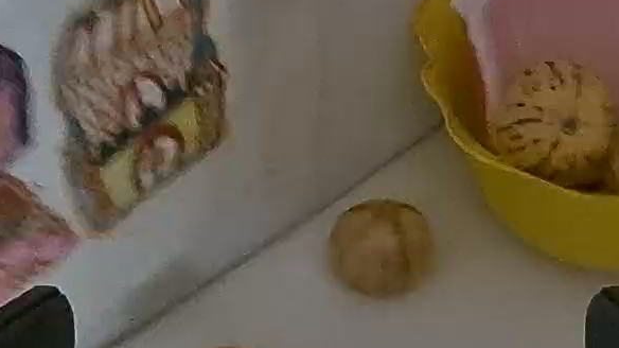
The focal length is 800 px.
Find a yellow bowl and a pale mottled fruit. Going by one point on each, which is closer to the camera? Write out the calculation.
Yellow bowl: at (576, 226), depth ≈ 33.6 cm
Pale mottled fruit: at (382, 241), depth ≈ 37.2 cm
Compare the depths: 33.6 < 37.2
Closer: yellow bowl
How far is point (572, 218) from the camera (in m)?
0.33
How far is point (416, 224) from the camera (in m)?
0.38
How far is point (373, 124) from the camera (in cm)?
44.0
